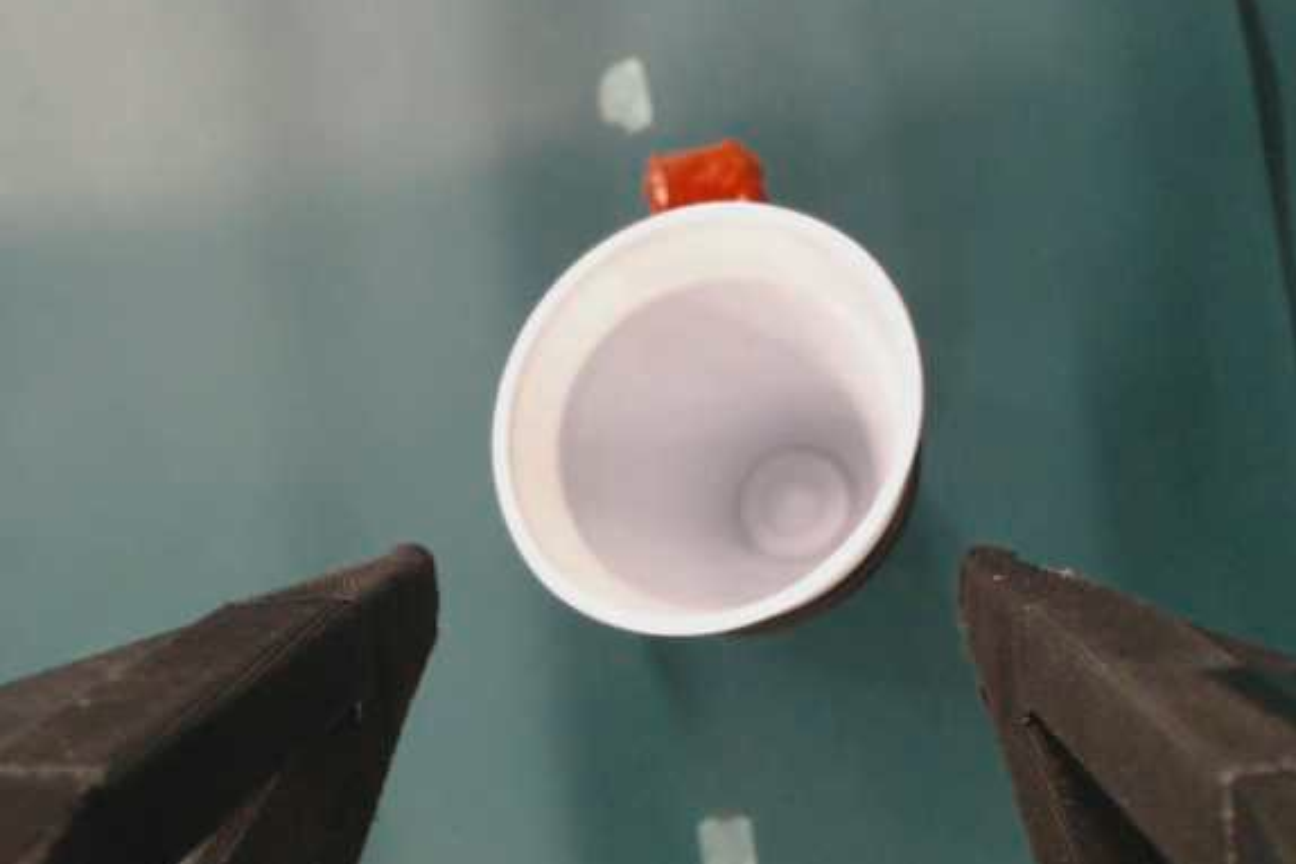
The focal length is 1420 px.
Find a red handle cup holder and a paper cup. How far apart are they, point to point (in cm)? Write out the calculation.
Red handle cup holder: pixel (705, 174), depth ~ 26.8 cm
Paper cup: pixel (712, 418), depth ~ 29.9 cm
Gap in the image plane ~ 4.3 cm
Depth gap = 29.9 - 26.8 = 3.1 cm
Straight-line distance = sqrt(gap in the image plane**2 + depth gap**2) = sqrt(4.3**2 + 3.1**2) = 5.3 cm
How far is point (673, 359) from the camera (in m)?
0.282
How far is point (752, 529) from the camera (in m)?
0.312
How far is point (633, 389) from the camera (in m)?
0.279
